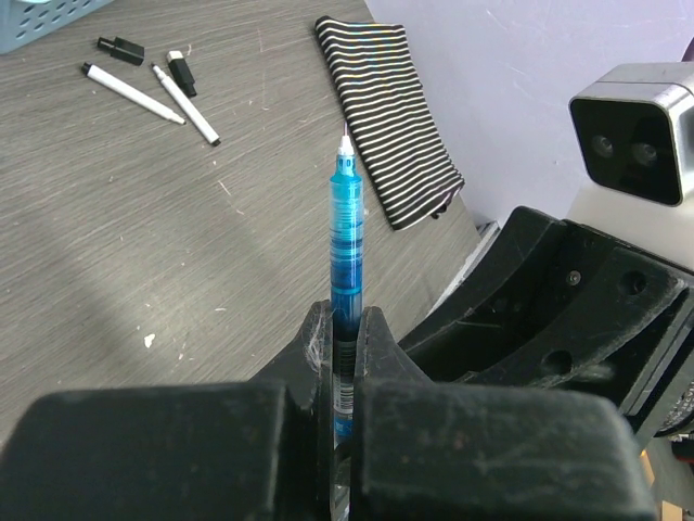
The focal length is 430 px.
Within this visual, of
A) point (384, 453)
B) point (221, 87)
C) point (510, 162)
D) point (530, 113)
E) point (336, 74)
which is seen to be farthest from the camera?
point (510, 162)

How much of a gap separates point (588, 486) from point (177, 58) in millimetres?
436

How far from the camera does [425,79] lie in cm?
67.6

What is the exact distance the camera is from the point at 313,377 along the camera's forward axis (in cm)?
8.4

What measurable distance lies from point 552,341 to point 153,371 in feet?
0.961

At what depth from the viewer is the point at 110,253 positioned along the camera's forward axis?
320 millimetres

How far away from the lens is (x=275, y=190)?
43.9 cm

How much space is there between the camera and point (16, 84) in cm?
30.0

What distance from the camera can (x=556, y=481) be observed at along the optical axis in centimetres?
3.3

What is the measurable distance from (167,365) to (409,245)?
1.134 feet

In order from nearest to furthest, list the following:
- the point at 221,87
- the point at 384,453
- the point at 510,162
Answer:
the point at 384,453
the point at 221,87
the point at 510,162

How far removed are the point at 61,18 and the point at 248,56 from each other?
0.178 metres

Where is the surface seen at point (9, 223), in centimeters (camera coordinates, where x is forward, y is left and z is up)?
(28.1, 22.7, 2.6)

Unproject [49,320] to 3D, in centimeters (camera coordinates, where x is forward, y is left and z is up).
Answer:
(28.6, 20.3, -4.0)

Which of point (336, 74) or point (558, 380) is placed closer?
point (558, 380)

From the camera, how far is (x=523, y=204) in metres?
0.702

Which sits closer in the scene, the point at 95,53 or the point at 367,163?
the point at 95,53

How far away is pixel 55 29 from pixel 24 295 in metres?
0.206

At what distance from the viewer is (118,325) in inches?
12.40

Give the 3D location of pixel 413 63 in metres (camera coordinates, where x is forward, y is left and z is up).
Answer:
(0.671, -0.105, 0.316)

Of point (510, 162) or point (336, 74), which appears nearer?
point (336, 74)

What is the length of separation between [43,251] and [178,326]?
10.8 centimetres

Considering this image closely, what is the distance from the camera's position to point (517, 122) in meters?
0.636
